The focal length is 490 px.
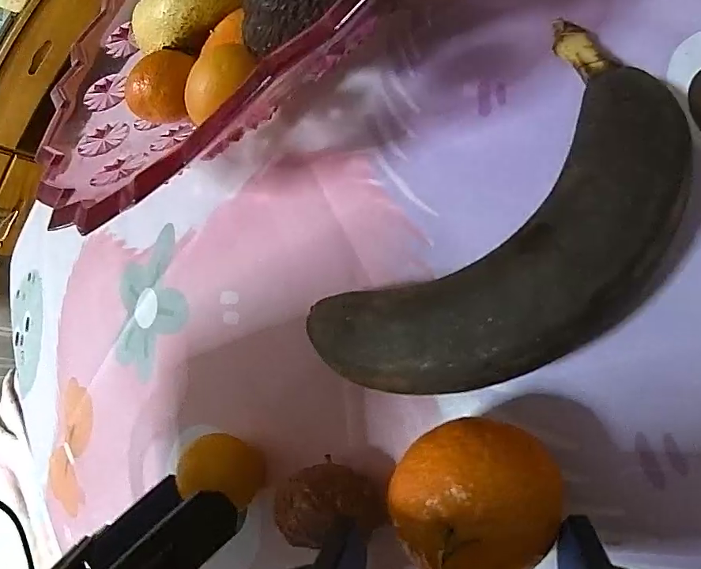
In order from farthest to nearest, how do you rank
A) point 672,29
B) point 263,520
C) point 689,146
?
1. point 263,520
2. point 672,29
3. point 689,146

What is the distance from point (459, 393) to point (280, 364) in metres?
0.079

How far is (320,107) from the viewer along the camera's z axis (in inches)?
7.83

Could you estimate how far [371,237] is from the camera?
0.168 metres

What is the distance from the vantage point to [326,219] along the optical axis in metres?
0.182

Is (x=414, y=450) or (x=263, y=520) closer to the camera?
(x=414, y=450)

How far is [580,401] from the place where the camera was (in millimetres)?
118

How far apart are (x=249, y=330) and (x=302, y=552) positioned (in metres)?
0.089

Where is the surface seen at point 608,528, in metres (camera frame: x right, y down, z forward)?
(0.069, 0.065, 0.105)

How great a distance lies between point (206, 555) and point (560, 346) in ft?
0.404

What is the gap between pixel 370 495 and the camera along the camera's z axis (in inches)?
5.48

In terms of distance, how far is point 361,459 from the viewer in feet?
0.502

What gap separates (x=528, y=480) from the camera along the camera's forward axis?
0.322 ft

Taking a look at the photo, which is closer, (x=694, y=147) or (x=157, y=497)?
(x=694, y=147)

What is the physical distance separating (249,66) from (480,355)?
0.449 ft

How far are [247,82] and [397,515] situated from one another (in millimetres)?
113

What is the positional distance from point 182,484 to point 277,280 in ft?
0.279

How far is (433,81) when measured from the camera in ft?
0.558

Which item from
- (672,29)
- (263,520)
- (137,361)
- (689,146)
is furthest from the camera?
(137,361)

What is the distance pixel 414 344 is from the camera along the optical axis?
123mm

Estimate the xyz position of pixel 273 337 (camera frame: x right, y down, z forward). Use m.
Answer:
(-0.030, 0.020, 0.185)

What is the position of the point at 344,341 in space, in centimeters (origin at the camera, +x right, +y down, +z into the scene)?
(-0.2, 1.6, 13.9)
